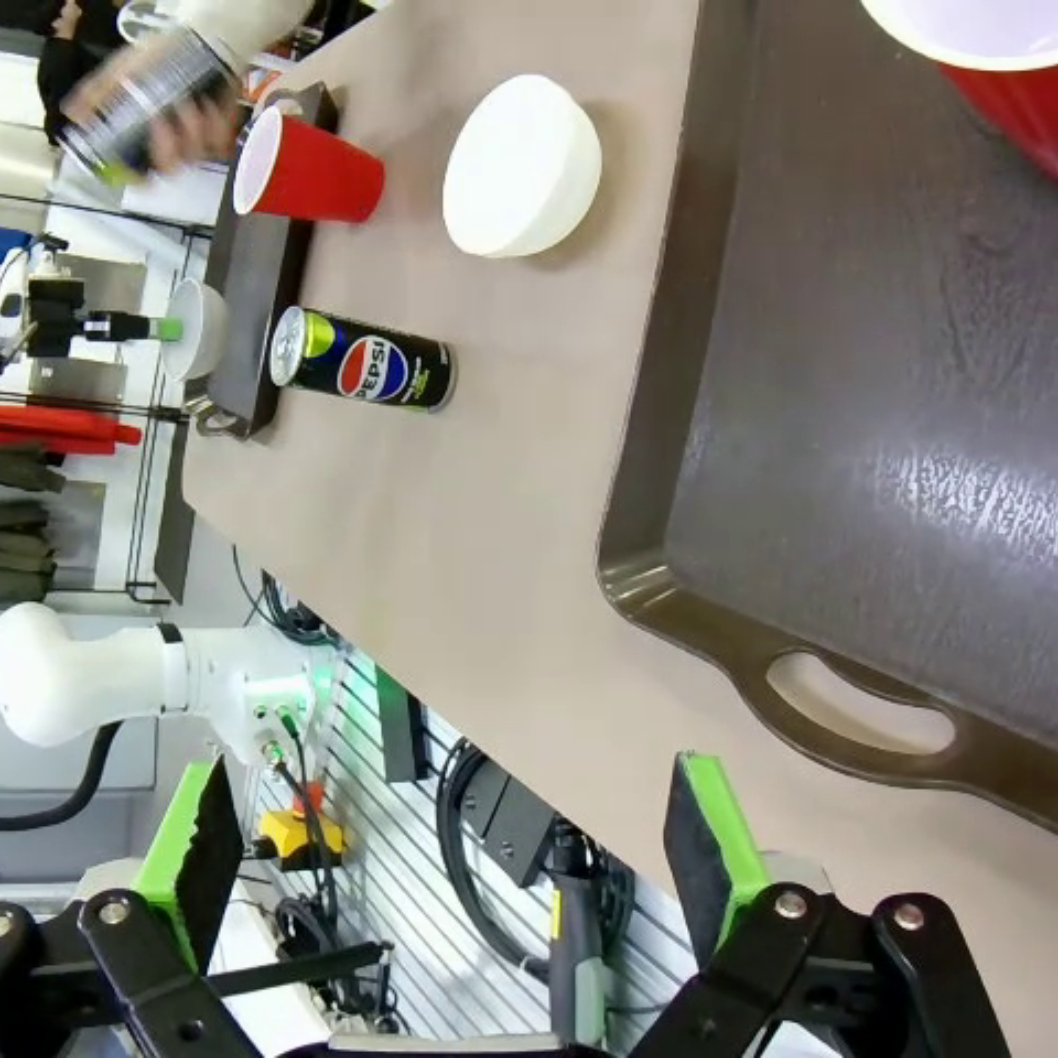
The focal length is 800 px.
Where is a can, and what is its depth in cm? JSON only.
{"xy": [320, 351], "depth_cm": 47.5}
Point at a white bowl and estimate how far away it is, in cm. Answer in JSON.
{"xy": [525, 159], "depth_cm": 39.8}
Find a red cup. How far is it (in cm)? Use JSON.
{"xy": [300, 170], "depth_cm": 59.1}
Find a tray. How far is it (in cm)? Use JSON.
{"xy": [878, 468], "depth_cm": 27.6}
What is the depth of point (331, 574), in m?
0.664
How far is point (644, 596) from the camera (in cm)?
36.1
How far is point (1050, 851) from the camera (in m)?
0.205
